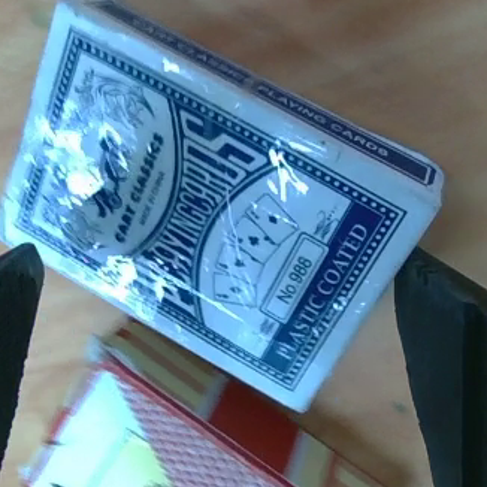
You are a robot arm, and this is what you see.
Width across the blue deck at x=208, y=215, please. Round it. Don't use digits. nine centimetres
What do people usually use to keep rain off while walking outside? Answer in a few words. An umbrella or raincoat
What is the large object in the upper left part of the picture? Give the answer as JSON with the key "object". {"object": "pack of playing cards"}
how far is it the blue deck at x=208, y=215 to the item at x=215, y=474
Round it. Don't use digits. seven centimetres
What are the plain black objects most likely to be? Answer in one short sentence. They are most likely the fingers of the gripper.
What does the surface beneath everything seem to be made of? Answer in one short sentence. It seems to be made of wood.
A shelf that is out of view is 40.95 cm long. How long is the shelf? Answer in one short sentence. The shelf is 40.95 cm long.
